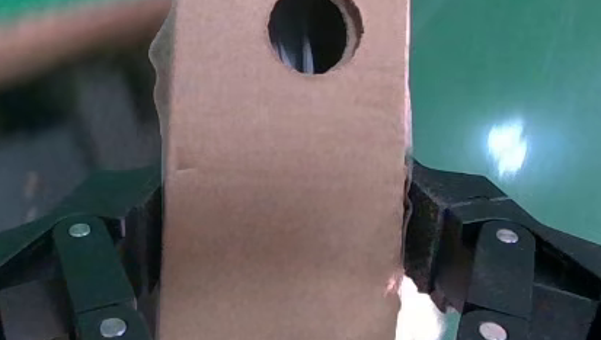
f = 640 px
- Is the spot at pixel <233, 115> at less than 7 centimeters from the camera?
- No
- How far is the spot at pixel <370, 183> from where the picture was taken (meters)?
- The depth is 0.136 meters.
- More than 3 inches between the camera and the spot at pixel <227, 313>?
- Yes
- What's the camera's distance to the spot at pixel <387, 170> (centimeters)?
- That's 13.6 centimeters.
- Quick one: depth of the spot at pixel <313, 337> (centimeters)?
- I'd estimate 13.5 centimeters.
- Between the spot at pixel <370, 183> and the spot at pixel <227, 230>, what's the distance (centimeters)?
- roughly 3.1 centimeters
